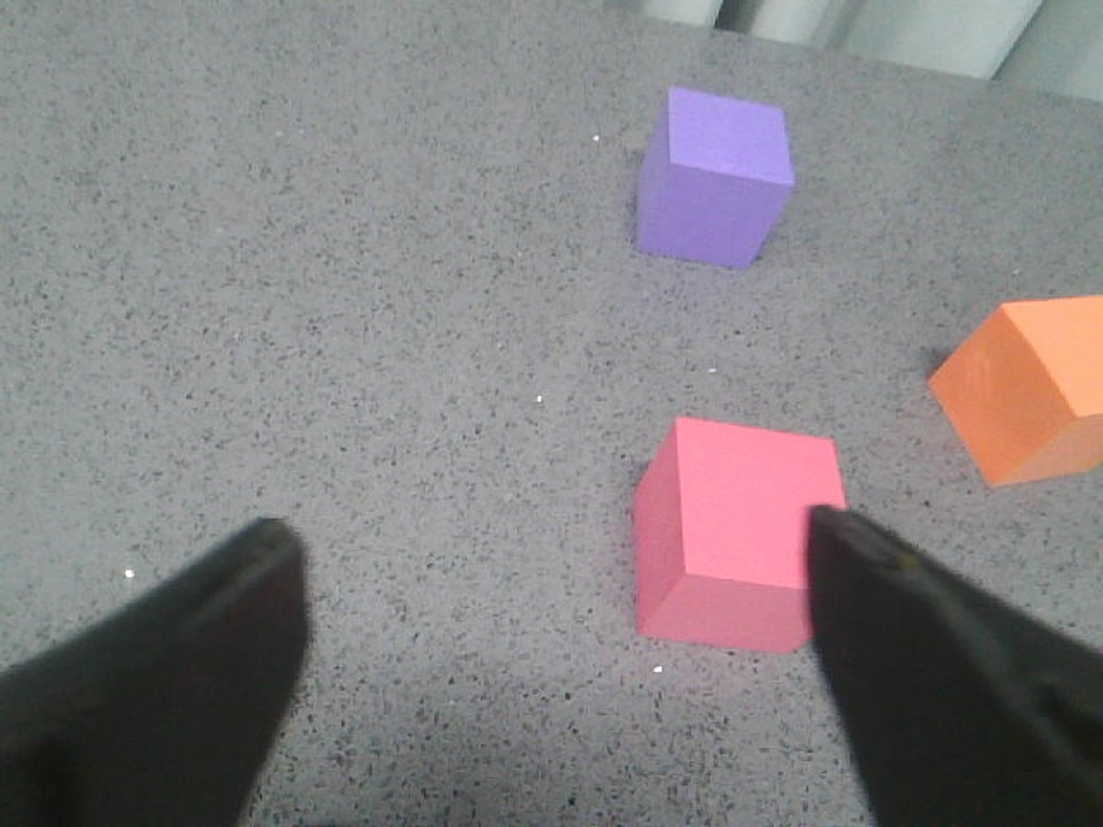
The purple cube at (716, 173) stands 6 centimeters high.
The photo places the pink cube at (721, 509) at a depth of 28 centimeters.
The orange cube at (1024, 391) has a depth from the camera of 36 centimeters.
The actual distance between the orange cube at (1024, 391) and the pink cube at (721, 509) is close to 17 centimeters.
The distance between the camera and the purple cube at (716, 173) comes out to 39 centimeters.
